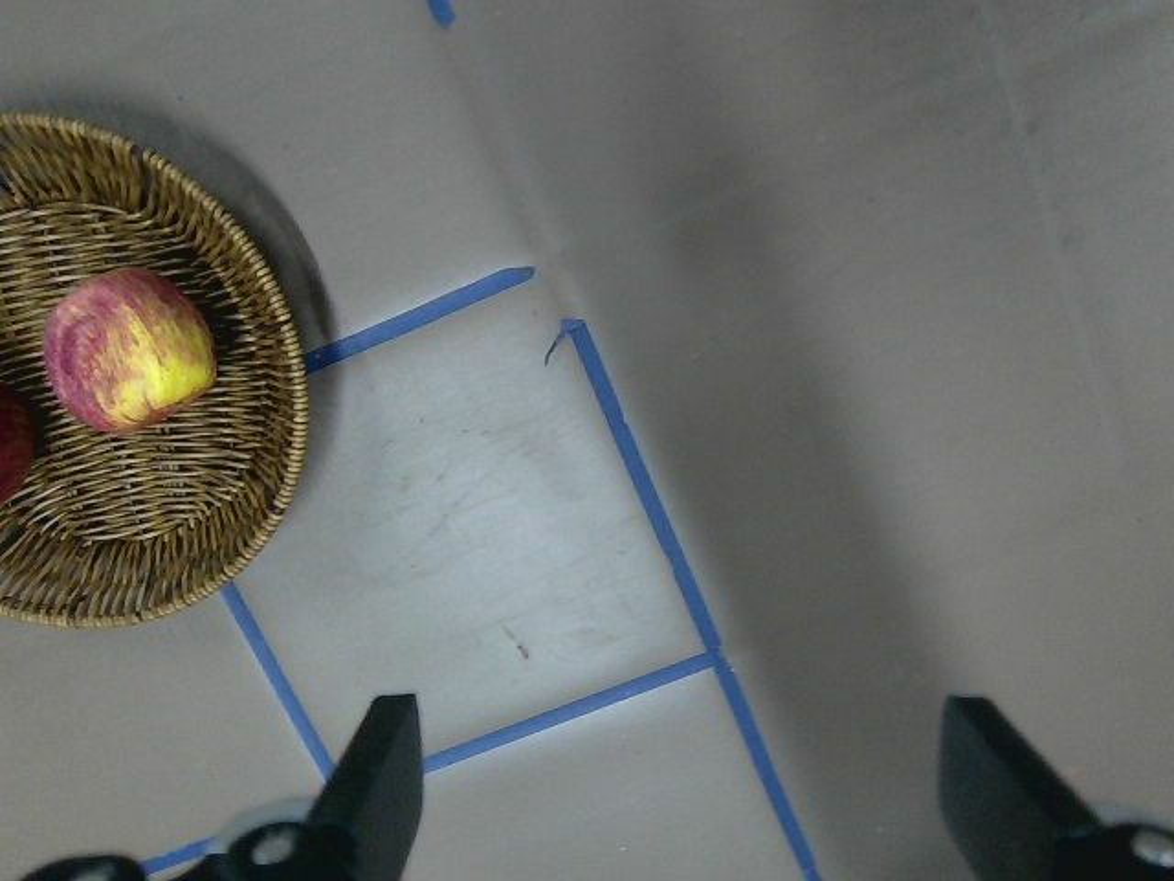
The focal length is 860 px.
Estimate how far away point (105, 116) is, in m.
0.416
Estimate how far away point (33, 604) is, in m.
0.448
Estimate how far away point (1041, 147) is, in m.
0.416
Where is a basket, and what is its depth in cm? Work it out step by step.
Pixel: (129, 527)
Edge pixels: (154, 155), (154, 617)
Apparent size = 617 − 155 = 462 px
True size ≈ 22.8 cm
Distance from the camera = focal length × true size / apparent size = 860 × 22.8 / 462 = 42.4 cm
